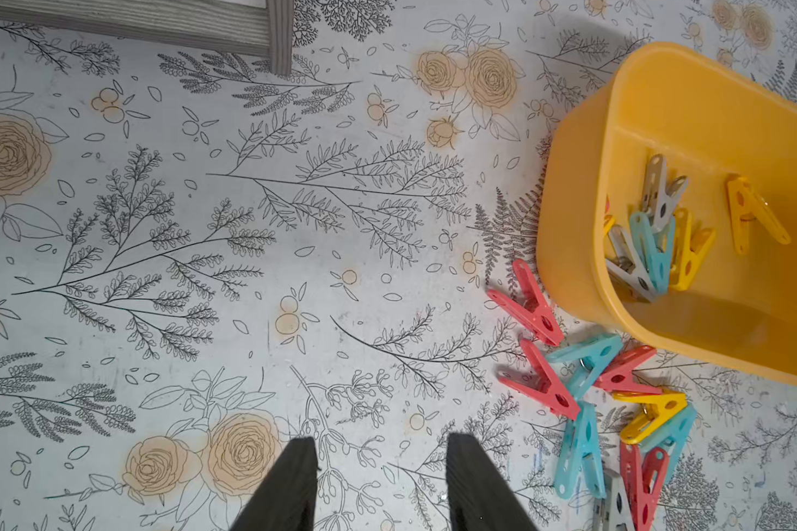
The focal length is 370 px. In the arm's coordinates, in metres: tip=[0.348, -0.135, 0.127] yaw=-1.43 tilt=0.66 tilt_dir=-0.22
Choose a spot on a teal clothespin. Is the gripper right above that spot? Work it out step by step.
Teal clothespin: at (579, 454)
Where the gripper would land: (320, 367)
Error right in the image ≈ 0.161 m
Error up in the image ≈ -0.056 m
Image right, in the arm's axes = (cos(yaw), sin(yaw)) = (cos(-1.43), sin(-1.43)) = (0.140, -0.990)
Image up, in the arm's axes = (-sin(yaw), cos(yaw)) = (0.990, 0.140)
Move = error right * image right + error up * image up = 0.161 * (0.140, -0.990) + (-0.056) * (0.990, 0.140) = (-0.033, -0.167) m
New position = tip + move = (0.348, -0.135) + (-0.033, -0.167) = (0.315, -0.302) m
Distance to move = sqrt((-0.033)^2 + (-0.167)^2) = 0.170 m
Lined up (within 0.02 m)? 0.170 >= 0.02, so no
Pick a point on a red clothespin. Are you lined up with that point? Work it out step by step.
Red clothespin: at (535, 316)
Where the gripper would land: (320, 367)
Error right in the image ≈ 0.132 m
Error up in the image ≈ 0.025 m
Image right, in the arm's axes = (cos(yaw), sin(yaw)) = (cos(-1.43), sin(-1.43)) = (0.140, -0.990)
Image up, in the arm's axes = (-sin(yaw), cos(yaw)) = (0.990, 0.140)
Move = error right * image right + error up * image up = 0.132 * (0.140, -0.990) + 0.025 * (0.990, 0.140) = (0.043, -0.127) m
New position = tip + move = (0.348, -0.135) + (0.043, -0.127) = (0.391, -0.262) m
Distance to move = sqrt(0.043^2 + (-0.127)^2) = 0.134 m
Lined up (within 0.02 m)? 0.134 >= 0.02, so no
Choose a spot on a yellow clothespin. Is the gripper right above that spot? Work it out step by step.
Yellow clothespin: at (749, 207)
Where the gripper would land: (320, 367)
Error right in the image ≈ 0.327 m
Error up in the image ≈ 0.100 m
Image right, in the arm's axes = (cos(yaw), sin(yaw)) = (cos(-1.43), sin(-1.43)) = (0.140, -0.990)
Image up, in the arm's axes = (-sin(yaw), cos(yaw)) = (0.990, 0.140)
Move = error right * image right + error up * image up = 0.327 * (0.140, -0.990) + 0.100 * (0.990, 0.140) = (0.145, -0.310) m
New position = tip + move = (0.348, -0.135) + (0.145, -0.310) = (0.493, -0.445) m
Distance to move = sqrt(0.145^2 + (-0.310)^2) = 0.342 m
Lined up (within 0.02 m)? 0.342 >= 0.02, so no
